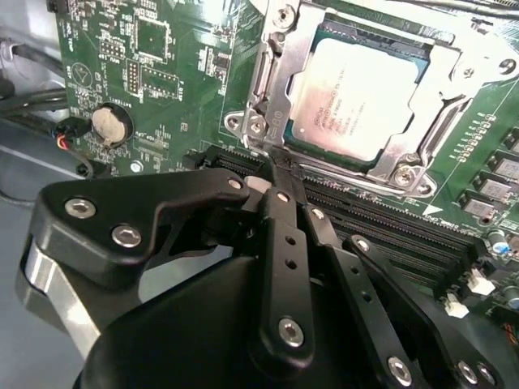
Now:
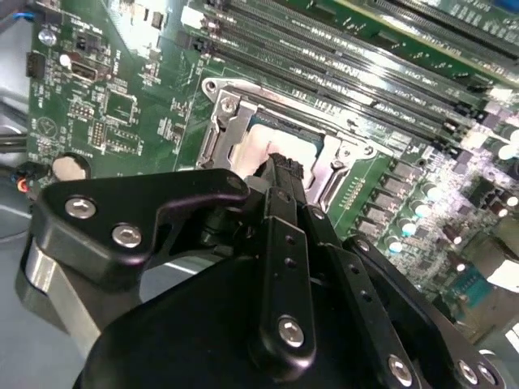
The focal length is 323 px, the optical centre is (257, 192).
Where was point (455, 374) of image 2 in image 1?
on the gripper
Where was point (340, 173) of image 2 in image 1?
[455, 106]
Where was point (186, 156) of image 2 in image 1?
[235, 96]
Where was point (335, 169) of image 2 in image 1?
[446, 102]
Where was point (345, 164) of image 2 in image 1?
[463, 93]
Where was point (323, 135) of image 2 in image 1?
[429, 47]
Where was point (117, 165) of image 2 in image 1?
[158, 115]
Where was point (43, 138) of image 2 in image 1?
[80, 89]
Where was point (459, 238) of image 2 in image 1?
out of view
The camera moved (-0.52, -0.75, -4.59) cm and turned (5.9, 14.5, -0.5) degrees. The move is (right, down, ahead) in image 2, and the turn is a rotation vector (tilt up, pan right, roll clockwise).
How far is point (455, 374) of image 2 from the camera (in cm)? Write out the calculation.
In image 1: it moves with the camera, so can't triangulate
Depth ≈ 7.5 cm
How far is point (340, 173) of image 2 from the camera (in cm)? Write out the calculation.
In image 1: (455, 106)
Lens distortion: small
With the camera's turn undone = (455, 106) rotated by (-5.9, -14.5, 0.5) degrees = (354, 149)
Shift in y = 149 - 173 = -24 px
Pixels from centre = 149 - 192 = -43 px
Depth = (focal length × move down - pixels from centre × move ahead) / shift = (323 × (-0.75) - (-43) × (-4.59)) / (-24) = (-242.25 - 197.37) / (-24) = -439.62 / (-24) = 18.3 cm
